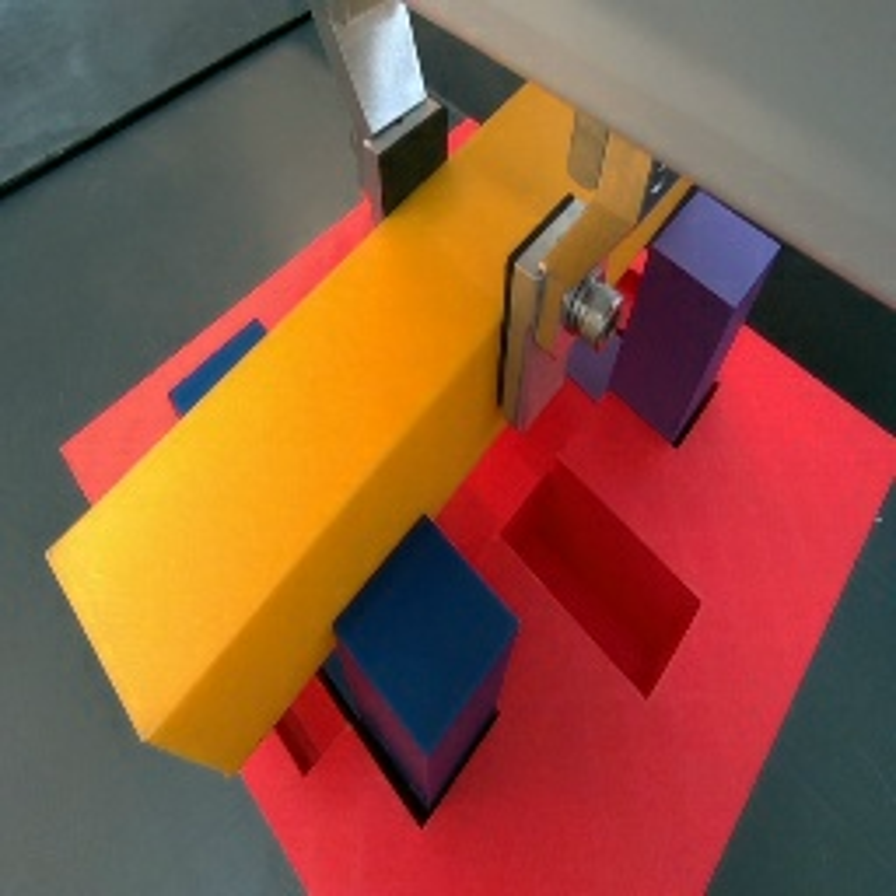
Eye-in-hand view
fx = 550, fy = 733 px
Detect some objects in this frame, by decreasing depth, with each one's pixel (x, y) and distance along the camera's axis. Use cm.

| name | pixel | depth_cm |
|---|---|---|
| red board with slots | [673, 603] | 19.3 |
| purple block | [705, 271] | 16.9 |
| blue block | [246, 337] | 15.4 |
| blue block | [425, 645] | 11.9 |

